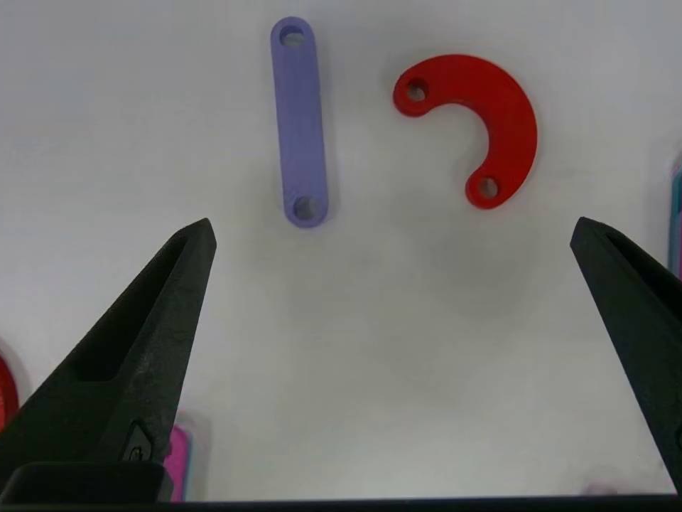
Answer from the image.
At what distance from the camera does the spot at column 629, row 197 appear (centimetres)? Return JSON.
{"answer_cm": 19.2}
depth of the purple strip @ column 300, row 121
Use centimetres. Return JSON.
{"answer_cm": 19.1}
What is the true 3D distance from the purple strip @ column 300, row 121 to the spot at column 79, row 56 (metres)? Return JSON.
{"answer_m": 0.104}
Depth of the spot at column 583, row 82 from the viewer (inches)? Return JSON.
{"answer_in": 7.6}
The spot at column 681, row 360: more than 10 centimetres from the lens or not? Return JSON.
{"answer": false}
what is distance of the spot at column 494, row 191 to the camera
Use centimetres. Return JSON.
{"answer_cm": 19.4}
